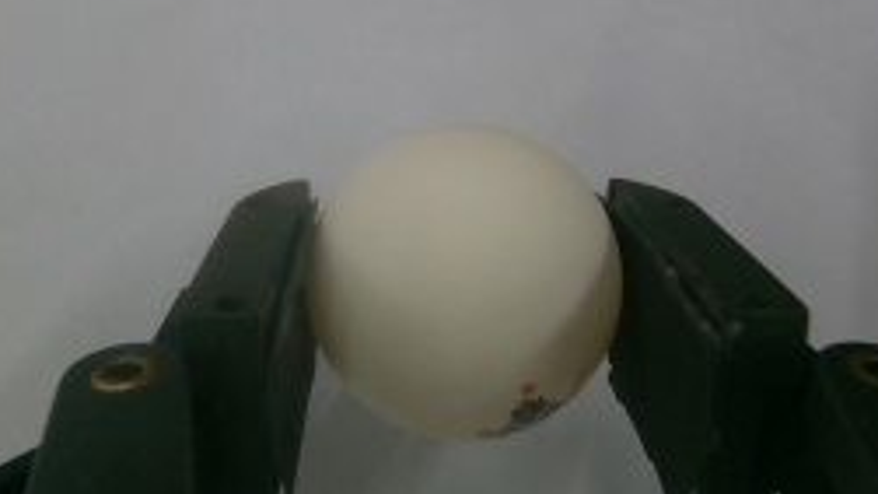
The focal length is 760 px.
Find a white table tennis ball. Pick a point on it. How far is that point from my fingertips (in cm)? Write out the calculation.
Where the fingertips would meet: at (454, 239), depth: about 11.2 cm
White table tennis ball: at (463, 271), depth: about 6.8 cm
Ahead = object depth - fingertip depth = 6.8 - 11.2 = -4.4 cm
Right of the fingertips: about -0.3 cm
Down from the fingertips: about 0.0 cm
Total distance = sqrt(ahead^2 + right^2 + down^2) = sqrt((-4.4)^2 + (-0.3)^2 + 0.0^2) = 4.4 cm
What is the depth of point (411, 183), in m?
0.073
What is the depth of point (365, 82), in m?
0.167
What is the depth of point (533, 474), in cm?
12.2
